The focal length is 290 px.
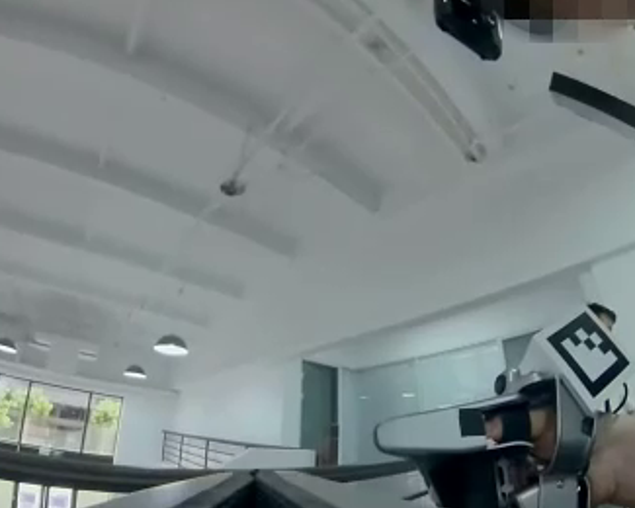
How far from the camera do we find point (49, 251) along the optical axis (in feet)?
12.468

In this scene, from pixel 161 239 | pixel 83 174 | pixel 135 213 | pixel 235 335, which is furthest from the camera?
pixel 235 335

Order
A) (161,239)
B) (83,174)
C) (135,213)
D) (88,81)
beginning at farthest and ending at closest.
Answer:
(161,239), (135,213), (83,174), (88,81)

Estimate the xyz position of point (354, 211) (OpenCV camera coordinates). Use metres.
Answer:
(0.487, -0.553, 4.005)

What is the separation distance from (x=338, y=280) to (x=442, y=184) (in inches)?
67.63

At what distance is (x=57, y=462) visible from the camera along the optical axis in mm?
458

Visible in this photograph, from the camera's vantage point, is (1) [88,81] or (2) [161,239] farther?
(2) [161,239]

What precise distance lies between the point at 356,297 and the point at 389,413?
2.530 meters

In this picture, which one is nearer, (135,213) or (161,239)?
(135,213)

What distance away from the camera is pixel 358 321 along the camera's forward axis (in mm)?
3474

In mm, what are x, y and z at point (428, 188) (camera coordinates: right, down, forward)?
(1280, -771, 3484)

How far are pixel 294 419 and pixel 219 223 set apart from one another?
125.06 inches

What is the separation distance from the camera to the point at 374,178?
3.526m

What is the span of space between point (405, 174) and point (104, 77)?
10.510 feet

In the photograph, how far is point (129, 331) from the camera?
589.5 centimetres

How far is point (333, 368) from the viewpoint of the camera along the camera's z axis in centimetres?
533.5

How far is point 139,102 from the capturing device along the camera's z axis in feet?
8.188

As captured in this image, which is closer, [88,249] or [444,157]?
[444,157]

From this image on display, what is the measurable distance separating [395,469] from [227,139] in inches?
125.86

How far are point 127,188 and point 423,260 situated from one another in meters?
3.470

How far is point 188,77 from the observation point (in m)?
2.369

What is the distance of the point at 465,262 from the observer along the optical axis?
279.9 cm

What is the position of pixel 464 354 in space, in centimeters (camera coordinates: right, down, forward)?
(232.5, 145.4, 432.8)
